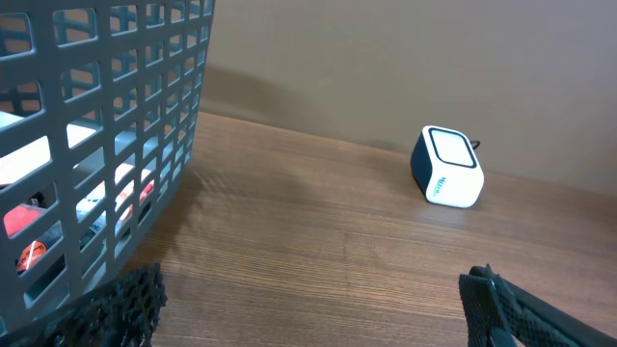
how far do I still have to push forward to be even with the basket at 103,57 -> 9.1 centimeters
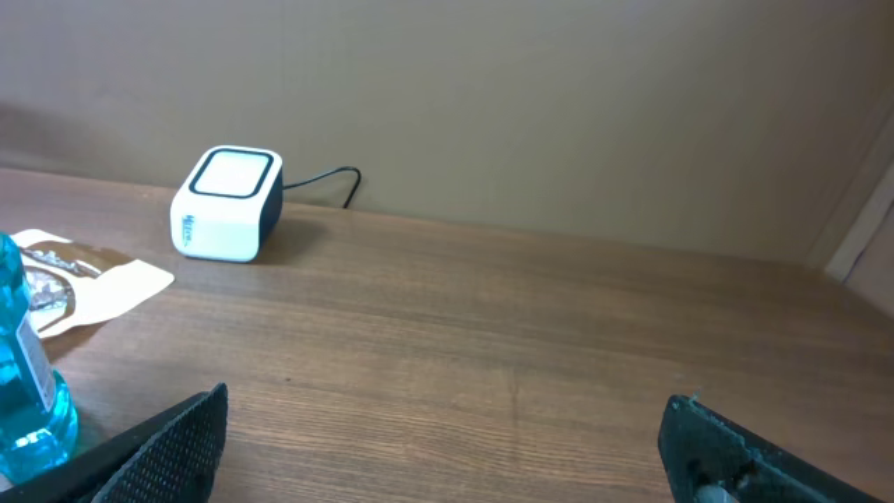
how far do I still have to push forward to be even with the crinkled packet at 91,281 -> 26.9 centimeters
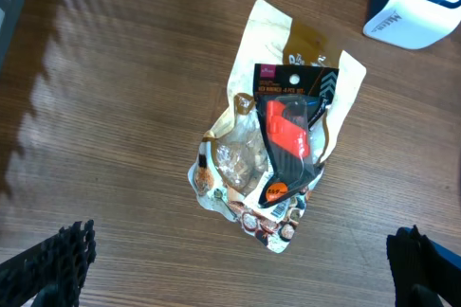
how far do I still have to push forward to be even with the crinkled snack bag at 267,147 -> 18.8 centimeters
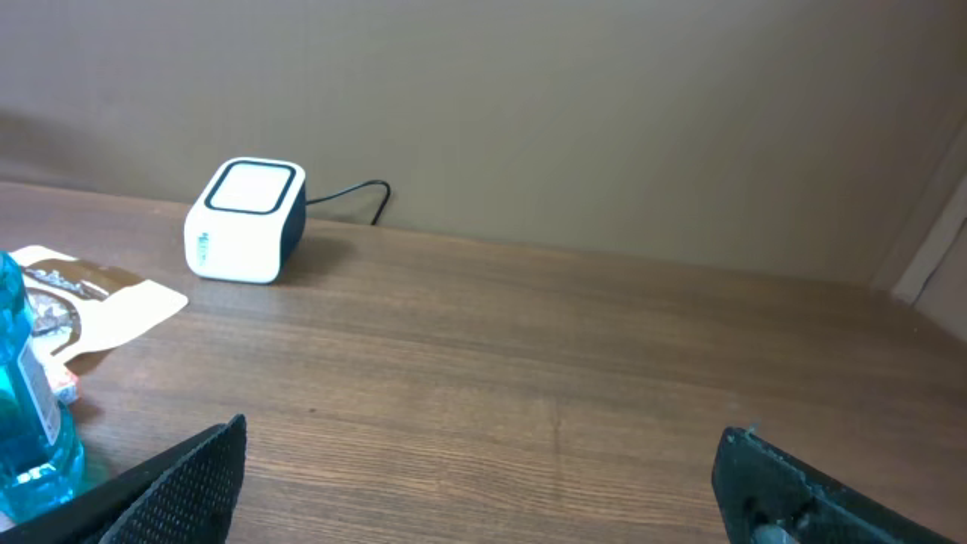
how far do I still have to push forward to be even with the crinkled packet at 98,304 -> 26.9 centimeters
